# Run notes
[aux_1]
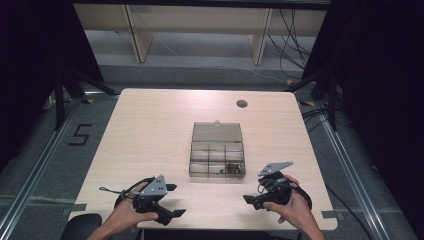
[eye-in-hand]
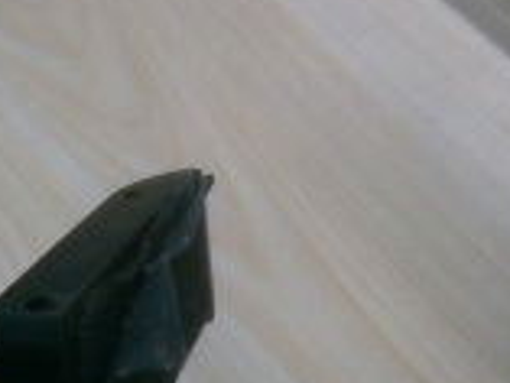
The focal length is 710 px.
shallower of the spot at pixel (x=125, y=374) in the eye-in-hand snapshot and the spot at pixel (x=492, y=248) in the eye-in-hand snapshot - The spot at pixel (x=125, y=374) in the eye-in-hand snapshot.
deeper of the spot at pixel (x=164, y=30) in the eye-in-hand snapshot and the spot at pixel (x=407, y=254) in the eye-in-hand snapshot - The spot at pixel (x=164, y=30) in the eye-in-hand snapshot.
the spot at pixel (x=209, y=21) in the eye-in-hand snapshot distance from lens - 0.19 m.
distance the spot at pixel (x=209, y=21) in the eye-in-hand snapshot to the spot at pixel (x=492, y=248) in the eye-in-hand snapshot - 0.10 m.
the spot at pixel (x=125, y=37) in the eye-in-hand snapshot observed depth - 0.20 m.
